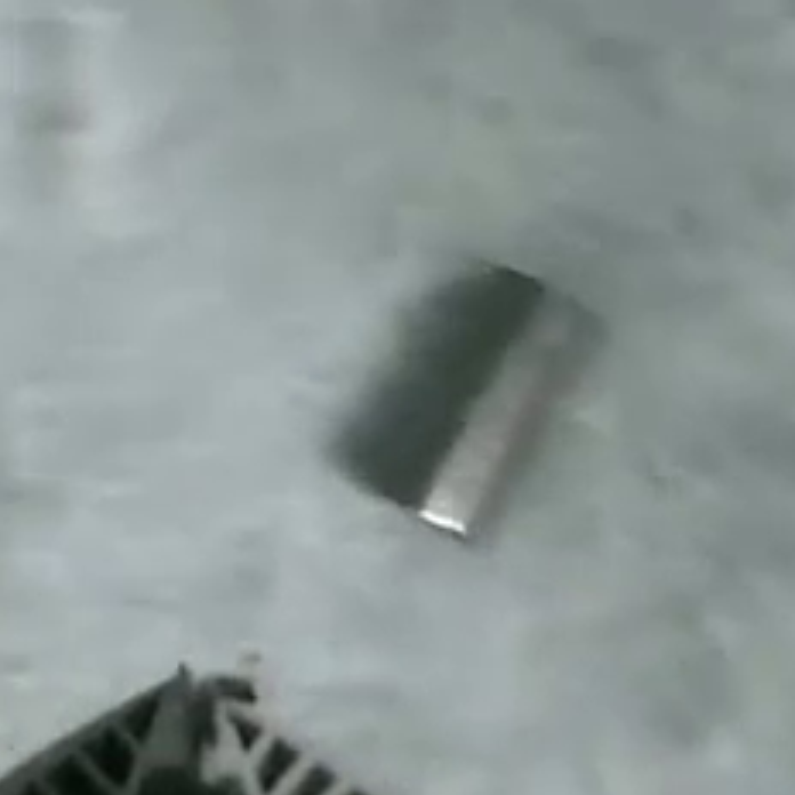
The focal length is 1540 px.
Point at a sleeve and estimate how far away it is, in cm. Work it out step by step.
Pixel: (467, 395)
Opposite edges: (398, 505), (532, 274)
Span in the image = √((532 − 398)² + (505 − 274)²) = 267 px
Physical span ≈ 3.5 cm
Depth = focal length × physical span ÷ span in the image = 1540 × 3.5 ÷ 267 = 20.2 cm
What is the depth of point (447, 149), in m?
0.212
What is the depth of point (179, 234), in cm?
21.7
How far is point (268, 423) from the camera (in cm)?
21.3
